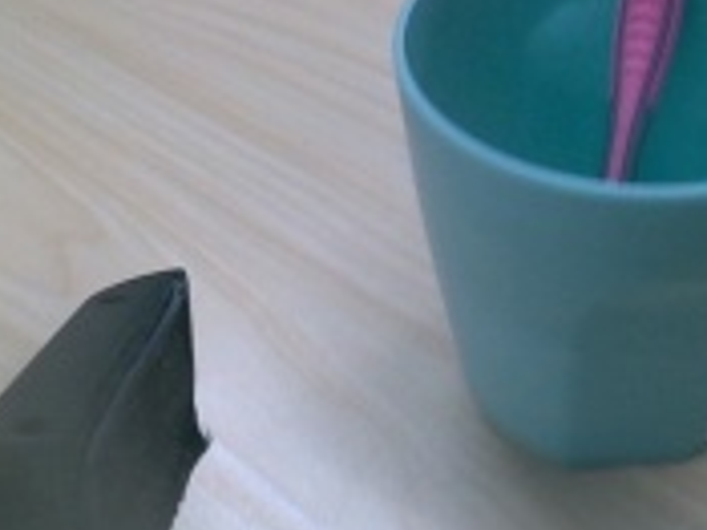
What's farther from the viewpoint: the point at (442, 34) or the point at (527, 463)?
The point at (527, 463)
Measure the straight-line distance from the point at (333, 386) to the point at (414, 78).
Around 0.10 meters
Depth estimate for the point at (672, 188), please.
Around 0.13 meters
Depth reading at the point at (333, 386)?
Around 0.23 meters
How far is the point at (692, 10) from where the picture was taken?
Around 0.18 meters
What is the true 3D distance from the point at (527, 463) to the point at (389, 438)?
Around 0.03 meters
